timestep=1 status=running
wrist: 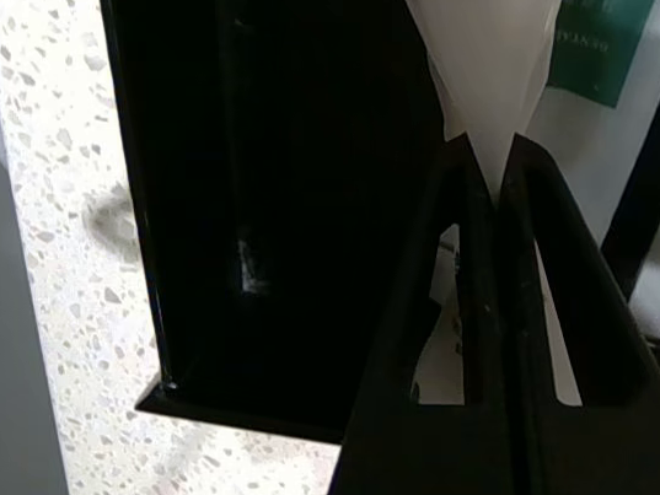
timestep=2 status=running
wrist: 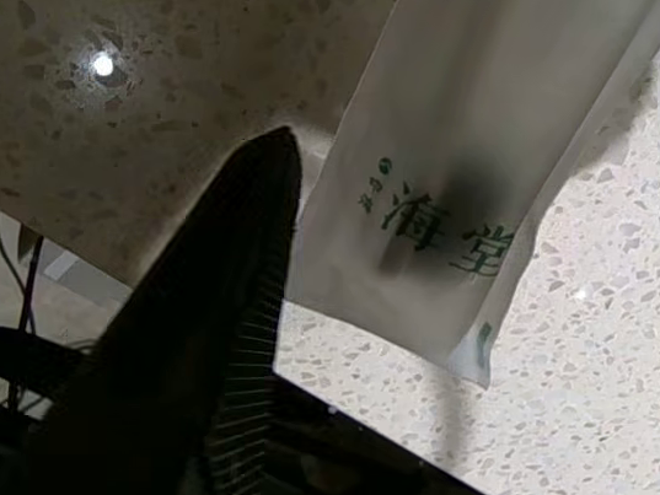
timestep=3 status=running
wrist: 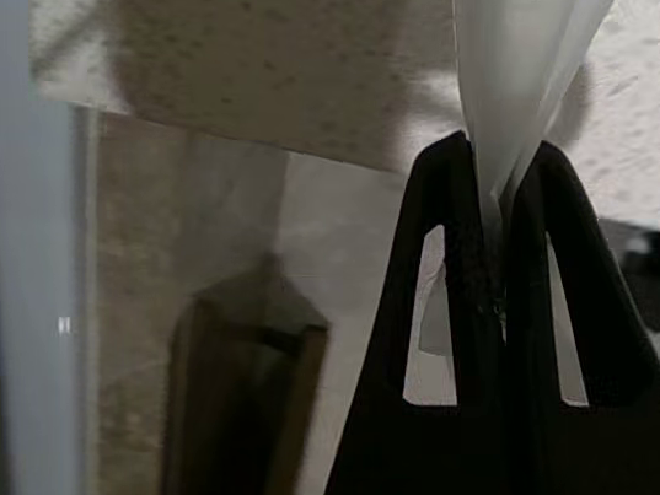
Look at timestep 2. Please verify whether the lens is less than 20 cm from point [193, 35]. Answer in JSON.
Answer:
{"estimate": true}
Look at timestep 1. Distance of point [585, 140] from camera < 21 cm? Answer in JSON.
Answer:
{"estimate": true}
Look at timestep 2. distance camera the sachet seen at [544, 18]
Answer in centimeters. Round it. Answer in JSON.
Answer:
{"estimate_cm": 9}
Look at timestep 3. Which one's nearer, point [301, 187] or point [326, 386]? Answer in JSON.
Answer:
{"estimate": "point [301, 187]"}
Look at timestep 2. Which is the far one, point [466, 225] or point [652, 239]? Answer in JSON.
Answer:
{"estimate": "point [652, 239]"}
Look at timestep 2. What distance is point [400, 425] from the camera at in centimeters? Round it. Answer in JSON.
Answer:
{"estimate_cm": 25}
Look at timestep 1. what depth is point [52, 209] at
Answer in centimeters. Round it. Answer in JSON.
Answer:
{"estimate_cm": 23}
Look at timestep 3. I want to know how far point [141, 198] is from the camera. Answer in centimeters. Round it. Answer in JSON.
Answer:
{"estimate_cm": 60}
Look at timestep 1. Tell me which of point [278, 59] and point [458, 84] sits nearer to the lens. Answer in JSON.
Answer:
{"estimate": "point [458, 84]"}
